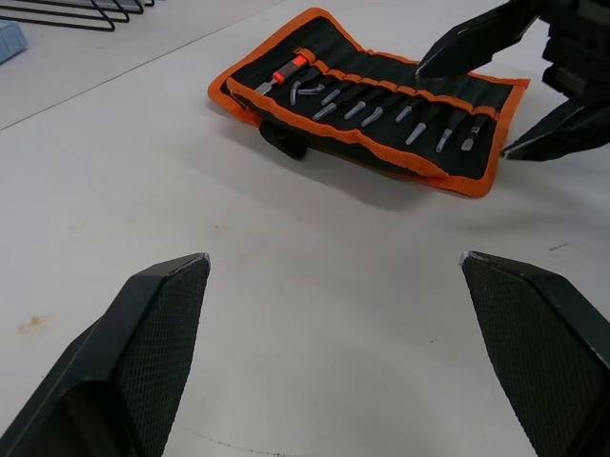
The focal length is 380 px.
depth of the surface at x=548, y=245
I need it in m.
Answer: 0.20
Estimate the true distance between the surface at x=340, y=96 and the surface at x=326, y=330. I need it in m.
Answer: 0.19
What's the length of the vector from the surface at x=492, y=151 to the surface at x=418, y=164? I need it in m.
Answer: 0.07
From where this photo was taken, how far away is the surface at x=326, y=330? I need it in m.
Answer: 0.16
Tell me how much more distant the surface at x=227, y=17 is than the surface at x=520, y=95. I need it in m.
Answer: 0.12
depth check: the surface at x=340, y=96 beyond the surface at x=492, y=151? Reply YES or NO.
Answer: YES
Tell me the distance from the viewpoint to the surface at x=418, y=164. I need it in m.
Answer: 0.21
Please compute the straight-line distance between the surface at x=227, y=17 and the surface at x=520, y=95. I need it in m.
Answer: 0.31
